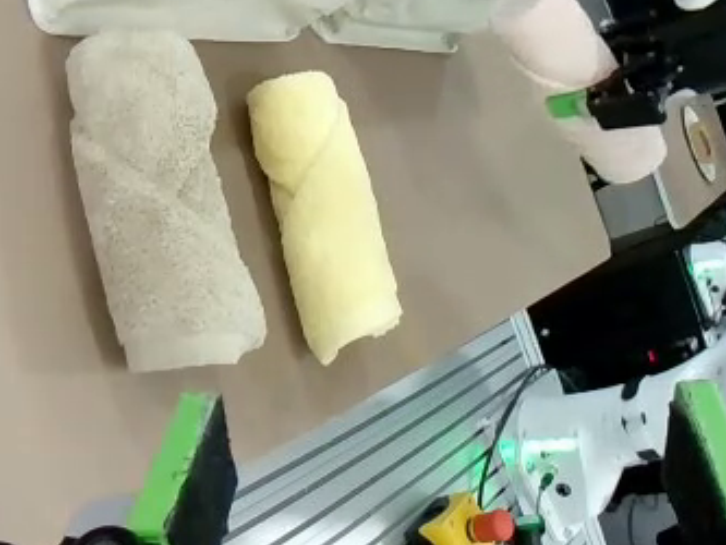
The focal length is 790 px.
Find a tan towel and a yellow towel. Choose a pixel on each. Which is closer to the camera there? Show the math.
Tan towel: pixel (182, 293), depth ≈ 42.2 cm
Yellow towel: pixel (301, 131), depth ≈ 58.5 cm
Compare the depths: 42.2 < 58.5
Closer to the camera: tan towel
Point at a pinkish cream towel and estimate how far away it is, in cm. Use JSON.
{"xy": [543, 27], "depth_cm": 61.6}
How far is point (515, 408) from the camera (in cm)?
108.5
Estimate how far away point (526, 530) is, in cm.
93.6
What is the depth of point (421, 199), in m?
0.806
